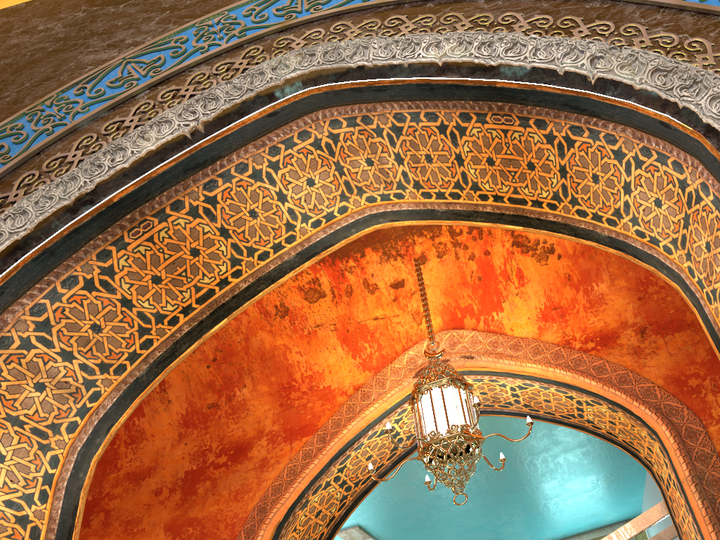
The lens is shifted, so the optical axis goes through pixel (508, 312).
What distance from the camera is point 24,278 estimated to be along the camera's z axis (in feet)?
9.46

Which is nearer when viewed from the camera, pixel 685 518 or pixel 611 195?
pixel 611 195

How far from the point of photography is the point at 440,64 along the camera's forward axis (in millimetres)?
3062

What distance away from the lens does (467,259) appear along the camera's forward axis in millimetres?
5809

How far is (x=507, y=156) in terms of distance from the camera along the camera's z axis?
3450mm

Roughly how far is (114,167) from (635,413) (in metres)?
4.27

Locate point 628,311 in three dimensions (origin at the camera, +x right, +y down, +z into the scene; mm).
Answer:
(1214, -11, 5872)

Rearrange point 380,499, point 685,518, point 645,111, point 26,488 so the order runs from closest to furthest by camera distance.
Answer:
point 645,111 < point 26,488 < point 685,518 < point 380,499

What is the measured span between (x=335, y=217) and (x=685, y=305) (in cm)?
348

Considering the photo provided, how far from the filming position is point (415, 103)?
10.8 ft

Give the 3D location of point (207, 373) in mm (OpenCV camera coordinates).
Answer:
(-2903, 597, 5881)

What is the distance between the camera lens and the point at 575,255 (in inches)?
232

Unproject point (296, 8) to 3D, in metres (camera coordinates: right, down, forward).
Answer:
(-1.34, -1.92, 3.78)

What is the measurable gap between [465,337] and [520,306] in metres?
0.62

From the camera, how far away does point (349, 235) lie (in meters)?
4.13

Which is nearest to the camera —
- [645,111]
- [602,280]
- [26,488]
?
[645,111]

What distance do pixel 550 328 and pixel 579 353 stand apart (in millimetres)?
394

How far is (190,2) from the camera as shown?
13.4 ft

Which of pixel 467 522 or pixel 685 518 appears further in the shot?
pixel 467 522

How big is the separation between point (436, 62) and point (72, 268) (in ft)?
6.91

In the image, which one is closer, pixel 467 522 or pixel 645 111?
pixel 645 111

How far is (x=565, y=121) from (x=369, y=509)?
6895 millimetres

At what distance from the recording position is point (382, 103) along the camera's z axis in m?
3.33
